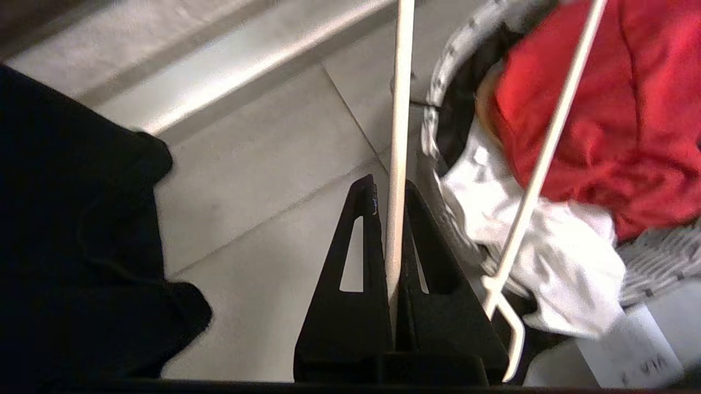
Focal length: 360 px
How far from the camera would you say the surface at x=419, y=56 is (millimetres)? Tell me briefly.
Measured from the camera, the surface at x=419, y=56 is 731 mm away.
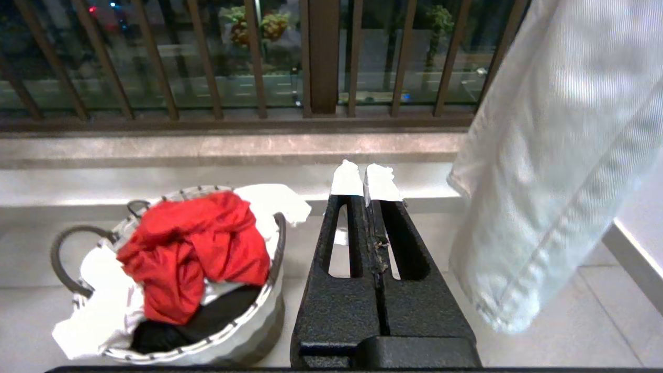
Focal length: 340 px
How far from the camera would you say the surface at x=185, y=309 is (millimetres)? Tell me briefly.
Measured from the camera, the surface at x=185, y=309 is 533 mm away.
